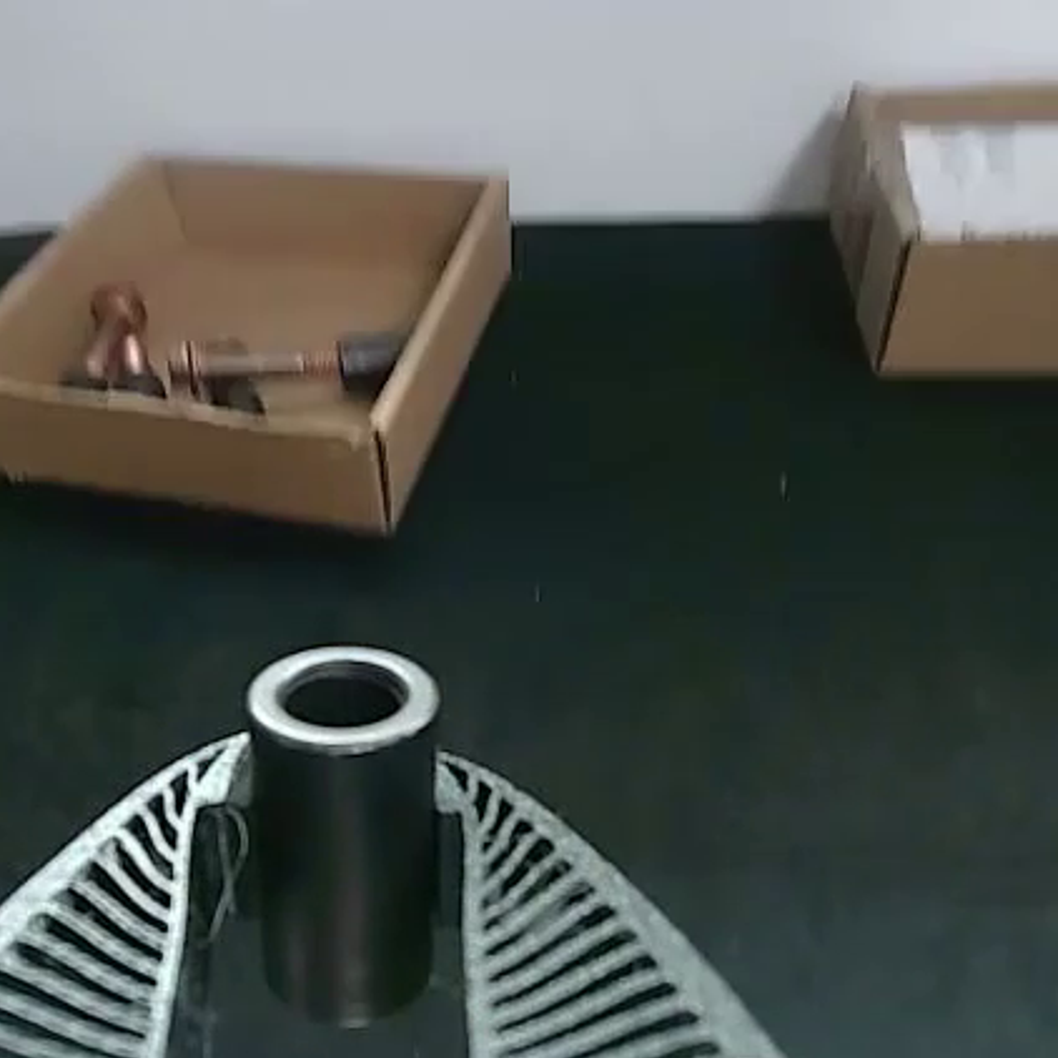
What is the longest dimension of the dark sleeve?
1.6 inches
Do you know how wide the dark sleeve is?
0.8 inches
Find the distance between the dark sleeve and the camera.
4.5 inches
